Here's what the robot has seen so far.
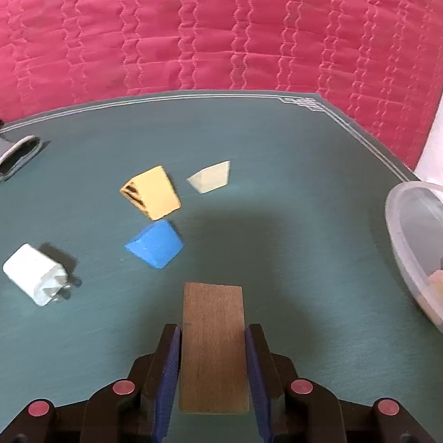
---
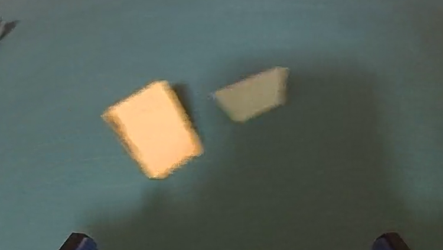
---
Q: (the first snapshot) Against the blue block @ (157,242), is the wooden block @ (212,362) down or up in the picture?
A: down
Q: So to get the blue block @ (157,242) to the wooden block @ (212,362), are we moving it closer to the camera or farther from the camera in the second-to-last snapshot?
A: closer
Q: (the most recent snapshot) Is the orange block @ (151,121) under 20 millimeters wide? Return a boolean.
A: false
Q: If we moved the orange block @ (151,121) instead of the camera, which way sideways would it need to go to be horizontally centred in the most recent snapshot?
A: right
